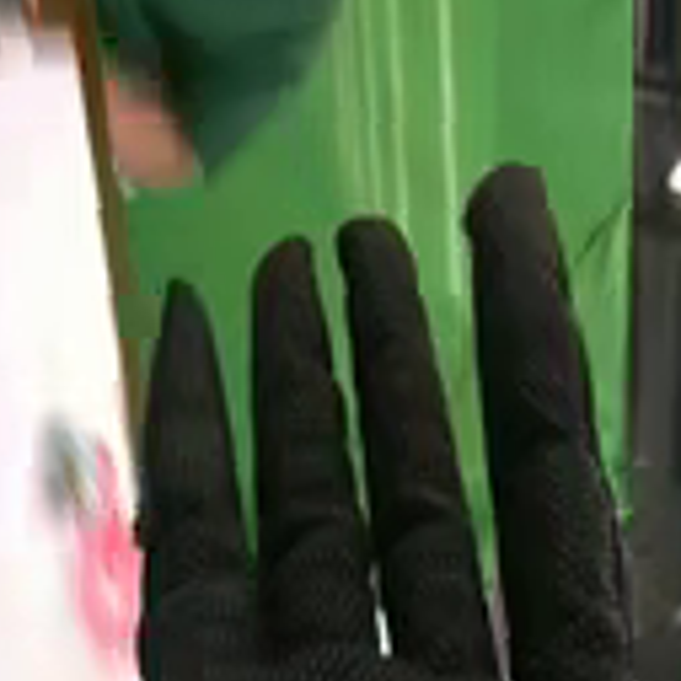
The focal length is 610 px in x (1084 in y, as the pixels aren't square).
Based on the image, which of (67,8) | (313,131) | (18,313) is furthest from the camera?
(313,131)

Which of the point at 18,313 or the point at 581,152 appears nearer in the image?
the point at 18,313

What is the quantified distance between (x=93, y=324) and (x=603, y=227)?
4.722ft

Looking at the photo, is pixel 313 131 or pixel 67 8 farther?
pixel 313 131

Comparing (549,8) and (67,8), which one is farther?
(549,8)

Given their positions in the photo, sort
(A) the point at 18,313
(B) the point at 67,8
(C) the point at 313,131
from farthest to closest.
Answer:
(C) the point at 313,131
(B) the point at 67,8
(A) the point at 18,313

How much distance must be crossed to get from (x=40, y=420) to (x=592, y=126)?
149.9 cm

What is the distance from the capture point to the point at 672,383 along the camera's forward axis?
2.840 m

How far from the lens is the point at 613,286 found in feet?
5.203

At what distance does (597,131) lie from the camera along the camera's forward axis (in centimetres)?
154.5

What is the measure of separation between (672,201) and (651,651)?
1495mm

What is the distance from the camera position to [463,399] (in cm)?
156.7

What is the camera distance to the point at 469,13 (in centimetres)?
150.5

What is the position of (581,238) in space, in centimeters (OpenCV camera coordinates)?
(64.0, -15.2, 156.7)

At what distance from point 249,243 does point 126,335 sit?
993 mm

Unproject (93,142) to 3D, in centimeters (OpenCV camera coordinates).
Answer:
(-18.3, -8.3, 46.7)

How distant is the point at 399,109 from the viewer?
150.9 centimetres

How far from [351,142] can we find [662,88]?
2047 mm

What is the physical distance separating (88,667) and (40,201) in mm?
154

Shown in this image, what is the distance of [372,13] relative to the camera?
1.479 meters

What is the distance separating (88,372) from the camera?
1.335ft

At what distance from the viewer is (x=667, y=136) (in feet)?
9.194

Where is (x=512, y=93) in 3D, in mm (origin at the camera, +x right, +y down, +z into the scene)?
(439, -353, 1530)
